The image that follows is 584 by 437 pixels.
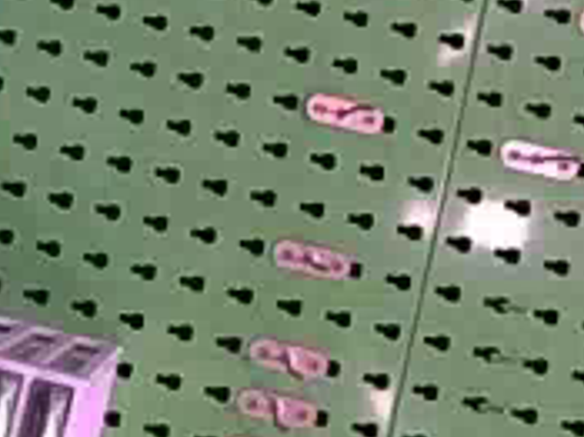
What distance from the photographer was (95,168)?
713 millimetres

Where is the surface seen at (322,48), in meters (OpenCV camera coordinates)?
(0.030, -0.173, 0.722)

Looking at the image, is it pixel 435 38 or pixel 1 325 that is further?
pixel 435 38

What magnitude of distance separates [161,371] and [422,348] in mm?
258

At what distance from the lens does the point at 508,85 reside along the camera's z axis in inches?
28.86

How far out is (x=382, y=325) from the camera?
0.74 metres

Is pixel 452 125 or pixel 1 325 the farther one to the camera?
pixel 452 125

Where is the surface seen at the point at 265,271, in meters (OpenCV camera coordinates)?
(-0.028, 0.052, 0.725)

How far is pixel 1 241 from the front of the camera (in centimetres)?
71.9

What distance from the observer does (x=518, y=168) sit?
735 mm

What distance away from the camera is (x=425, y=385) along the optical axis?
75.3cm

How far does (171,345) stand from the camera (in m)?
0.72

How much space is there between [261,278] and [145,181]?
0.15 metres

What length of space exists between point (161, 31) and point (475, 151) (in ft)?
1.13

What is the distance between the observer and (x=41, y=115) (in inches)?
27.91

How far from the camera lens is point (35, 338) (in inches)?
26.12

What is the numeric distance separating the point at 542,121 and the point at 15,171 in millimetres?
533

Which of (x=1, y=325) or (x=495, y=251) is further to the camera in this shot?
(x=495, y=251)

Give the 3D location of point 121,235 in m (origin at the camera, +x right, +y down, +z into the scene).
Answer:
(-0.171, 0.016, 0.716)

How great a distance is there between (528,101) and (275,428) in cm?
41.1

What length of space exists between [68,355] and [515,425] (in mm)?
435
